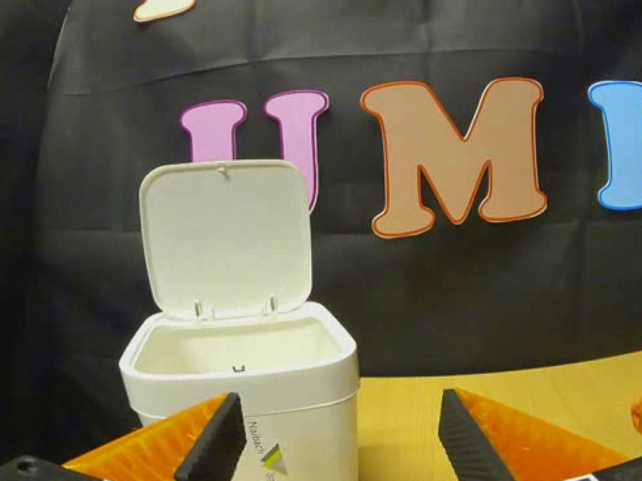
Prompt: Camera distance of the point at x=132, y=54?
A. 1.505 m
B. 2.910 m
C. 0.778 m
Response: C

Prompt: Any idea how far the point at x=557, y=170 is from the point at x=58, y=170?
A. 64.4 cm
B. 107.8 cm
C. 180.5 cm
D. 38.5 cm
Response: B

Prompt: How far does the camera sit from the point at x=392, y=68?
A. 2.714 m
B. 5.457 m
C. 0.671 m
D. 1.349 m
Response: C

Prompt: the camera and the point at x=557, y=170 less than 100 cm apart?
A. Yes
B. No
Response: A

